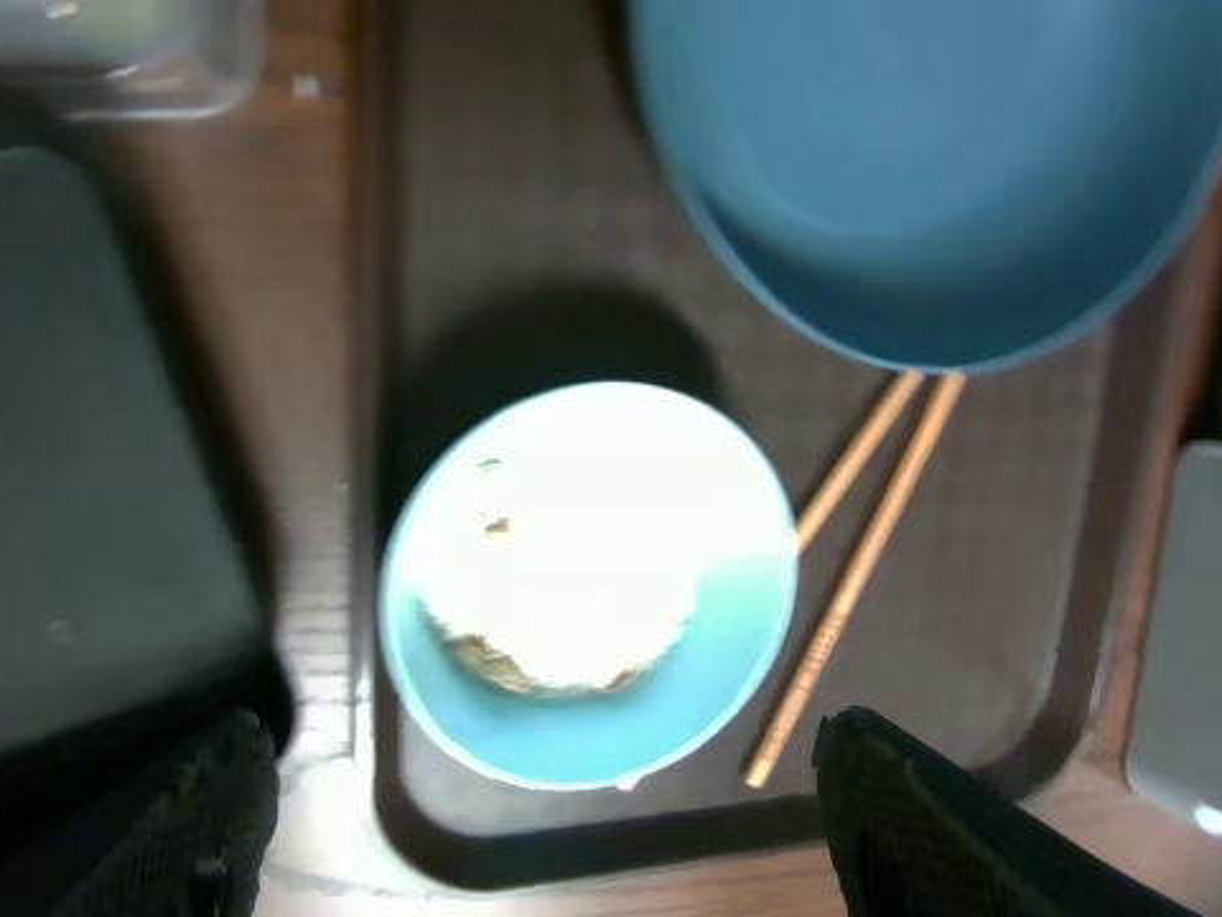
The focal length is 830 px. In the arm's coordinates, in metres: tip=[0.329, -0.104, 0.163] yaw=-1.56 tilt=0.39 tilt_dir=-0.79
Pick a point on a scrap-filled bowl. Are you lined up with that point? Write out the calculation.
Scrap-filled bowl: pixel (589, 559)
Going straight down, the gripper lands at: (383, 472)
Offset right in the image ≈ 0.063 m
Offset up in the image ≈ -0.029 m
Image right, in the arm's axes = (cos(yaw), sin(yaw)) = (cos(-1.56), sin(-1.56)) = (0.011, -1.000)
Image up, in the arm's axes = (-sin(yaw), cos(yaw)) = (1.000, 0.011)
Move = offset right · image right + offset up · image up = 0.063 · (0.011, -1.000) + (-0.029) · (1.000, 0.011) = (-0.028, -0.063) m
New position = tip + move = (0.329, -0.104) + (-0.028, -0.063) = (0.301, -0.167) m
Distance to move = √((-0.028)² + (-0.063)²) = 0.069 m
Lined up (within 0.02 m)? 0.069 ≥ 0.02, so no
